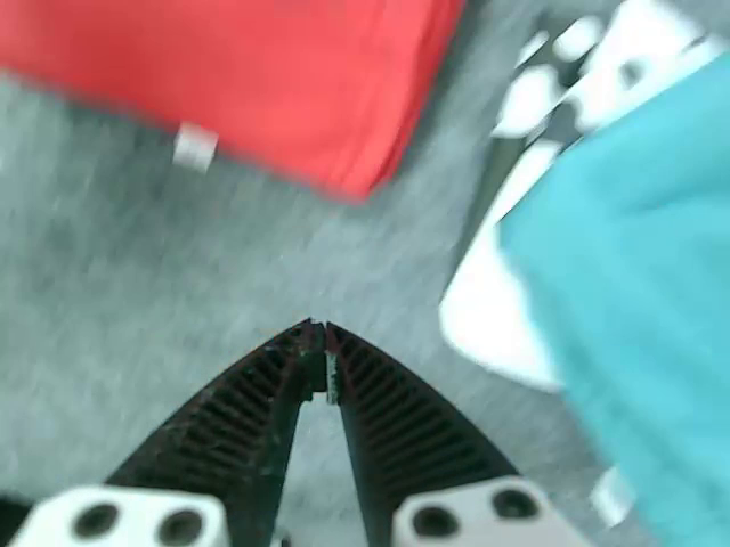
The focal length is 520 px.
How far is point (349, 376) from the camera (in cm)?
11.3
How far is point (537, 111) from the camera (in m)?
0.19
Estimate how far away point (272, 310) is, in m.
0.24
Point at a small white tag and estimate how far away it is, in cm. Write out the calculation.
Location: (196, 143)
Endpoints: (176, 141), (214, 153)
Span in pixels = sqrt((214 - 176)^2 + (153 - 141)^2) = 40 px
Actual span: about 1.6 cm
Distance from the camera = focal length * actual span / span in pixels = 520 * 1.6 / 40 = 20.8 cm
